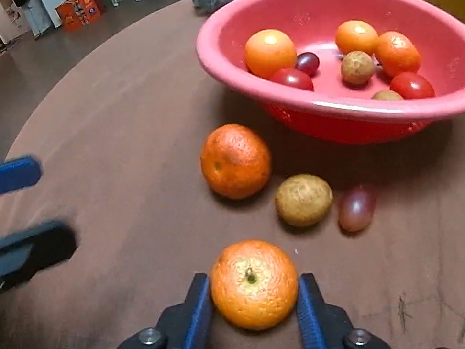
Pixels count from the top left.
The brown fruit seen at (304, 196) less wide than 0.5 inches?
No.
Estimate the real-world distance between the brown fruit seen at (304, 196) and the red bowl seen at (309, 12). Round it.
7 inches.
